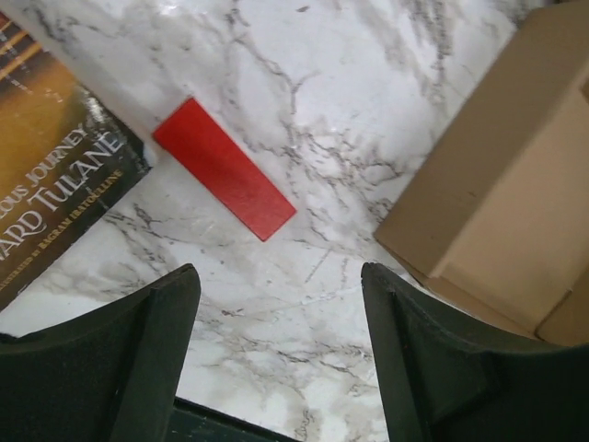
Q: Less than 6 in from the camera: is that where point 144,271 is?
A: nope
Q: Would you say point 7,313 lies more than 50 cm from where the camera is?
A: nope
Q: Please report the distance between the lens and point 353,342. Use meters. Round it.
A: 0.30 m
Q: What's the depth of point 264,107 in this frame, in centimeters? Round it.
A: 20 cm
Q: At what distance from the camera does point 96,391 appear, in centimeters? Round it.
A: 7 cm
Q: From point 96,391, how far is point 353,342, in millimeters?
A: 249 mm
